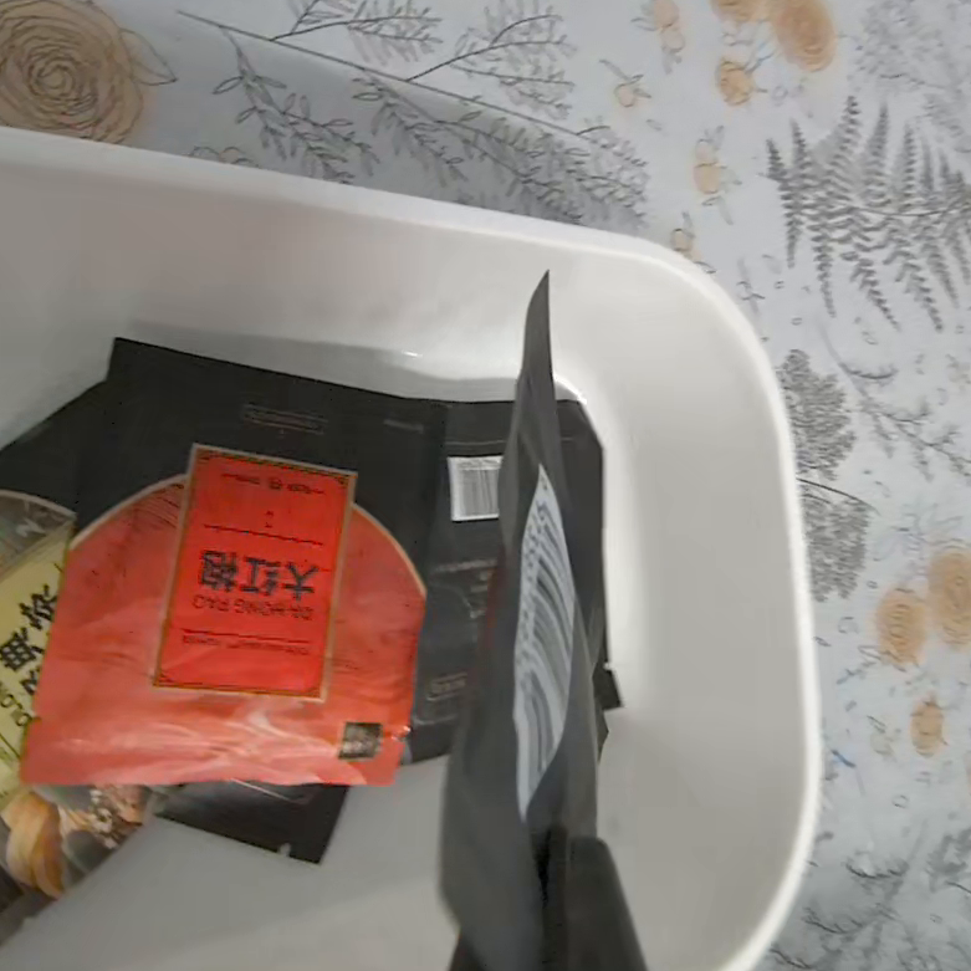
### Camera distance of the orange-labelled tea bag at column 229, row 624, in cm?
18.5 centimetres

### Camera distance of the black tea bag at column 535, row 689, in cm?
9.6 centimetres

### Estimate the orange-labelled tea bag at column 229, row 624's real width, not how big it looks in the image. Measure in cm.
7.8 centimetres

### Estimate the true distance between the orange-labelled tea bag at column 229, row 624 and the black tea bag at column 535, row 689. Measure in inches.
4.4 inches

